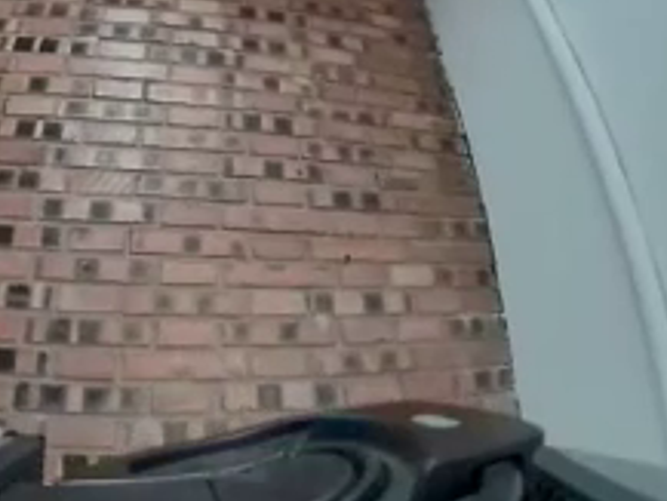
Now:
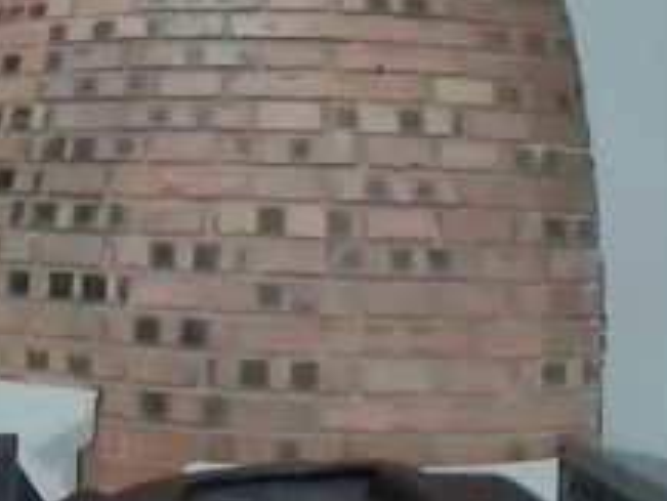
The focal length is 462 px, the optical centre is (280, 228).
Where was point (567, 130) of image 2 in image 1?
[485, 300]
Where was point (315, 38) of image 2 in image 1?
[294, 230]
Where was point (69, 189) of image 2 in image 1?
[77, 371]
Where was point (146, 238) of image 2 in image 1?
[158, 418]
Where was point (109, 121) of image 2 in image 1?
[112, 305]
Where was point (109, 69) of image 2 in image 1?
[109, 251]
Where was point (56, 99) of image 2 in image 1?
[56, 279]
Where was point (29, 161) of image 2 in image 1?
[30, 341]
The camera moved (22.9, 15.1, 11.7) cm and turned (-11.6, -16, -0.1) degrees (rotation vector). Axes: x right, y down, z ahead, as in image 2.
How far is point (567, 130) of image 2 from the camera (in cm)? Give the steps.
Same point in image 1: (485, 300)
Lens distortion: too large to triangulate
Depth by eye: about 73.1 cm
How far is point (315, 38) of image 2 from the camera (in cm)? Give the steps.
Same point in image 1: (294, 230)
Lens distortion: too large to triangulate
Depth by eye: about 77.6 cm
